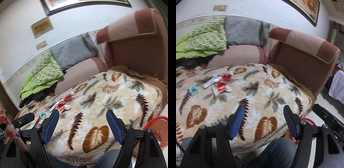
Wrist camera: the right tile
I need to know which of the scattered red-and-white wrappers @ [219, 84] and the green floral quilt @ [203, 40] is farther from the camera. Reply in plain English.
That's the green floral quilt.
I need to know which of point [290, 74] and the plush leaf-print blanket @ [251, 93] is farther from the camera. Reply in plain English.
That's point [290, 74].
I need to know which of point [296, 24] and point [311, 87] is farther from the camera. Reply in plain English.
That's point [296, 24].
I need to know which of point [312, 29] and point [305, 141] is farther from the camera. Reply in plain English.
That's point [312, 29].
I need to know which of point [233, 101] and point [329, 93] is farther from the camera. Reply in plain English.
That's point [329, 93].
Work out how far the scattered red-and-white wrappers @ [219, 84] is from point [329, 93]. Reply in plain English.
My estimate is 1.953 meters.
